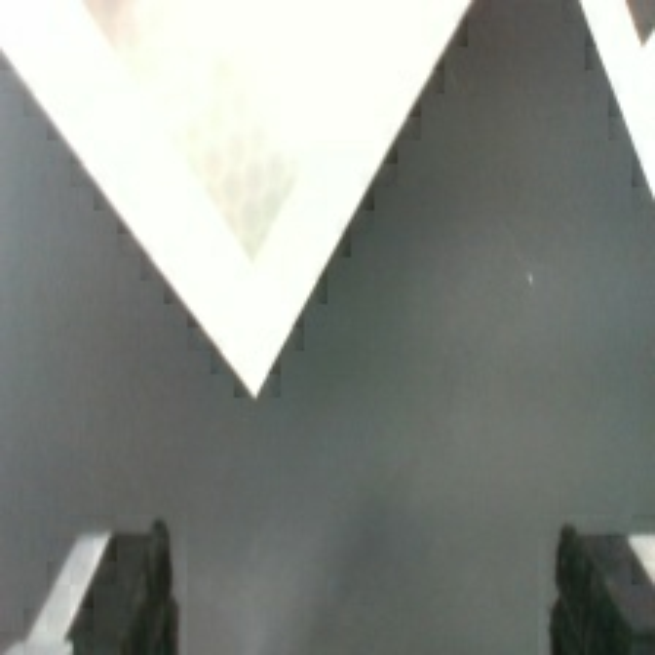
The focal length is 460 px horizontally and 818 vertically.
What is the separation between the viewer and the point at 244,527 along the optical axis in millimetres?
157

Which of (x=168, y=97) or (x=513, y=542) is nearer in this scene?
(x=168, y=97)

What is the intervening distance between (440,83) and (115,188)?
9.3 cm

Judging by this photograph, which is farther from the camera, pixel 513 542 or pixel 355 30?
pixel 513 542

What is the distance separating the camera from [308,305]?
0.147 meters

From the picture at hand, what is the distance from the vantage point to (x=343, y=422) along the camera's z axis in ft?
0.512

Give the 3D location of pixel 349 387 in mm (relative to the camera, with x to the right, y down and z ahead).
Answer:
(6, 12, 154)

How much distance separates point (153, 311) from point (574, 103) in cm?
13.7

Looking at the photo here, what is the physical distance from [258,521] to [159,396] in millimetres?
41

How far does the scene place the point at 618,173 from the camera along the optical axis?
0.510 ft

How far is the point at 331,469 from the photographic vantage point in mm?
159

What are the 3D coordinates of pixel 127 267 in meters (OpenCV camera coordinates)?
(-0.060, -0.009, 0.136)

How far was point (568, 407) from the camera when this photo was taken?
169 millimetres

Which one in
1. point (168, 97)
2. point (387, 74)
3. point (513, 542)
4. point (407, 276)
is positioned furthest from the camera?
point (513, 542)

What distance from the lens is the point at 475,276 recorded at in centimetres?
15.4

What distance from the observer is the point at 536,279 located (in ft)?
0.518

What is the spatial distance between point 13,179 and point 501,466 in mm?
163

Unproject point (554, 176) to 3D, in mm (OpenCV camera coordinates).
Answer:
(73, -27, 152)

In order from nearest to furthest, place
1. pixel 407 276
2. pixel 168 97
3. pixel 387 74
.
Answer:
pixel 387 74 < pixel 168 97 < pixel 407 276

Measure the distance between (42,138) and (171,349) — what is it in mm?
47

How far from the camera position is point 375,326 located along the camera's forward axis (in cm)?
15.2

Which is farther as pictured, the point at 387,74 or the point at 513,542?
the point at 513,542

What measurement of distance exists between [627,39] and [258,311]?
0.128 metres
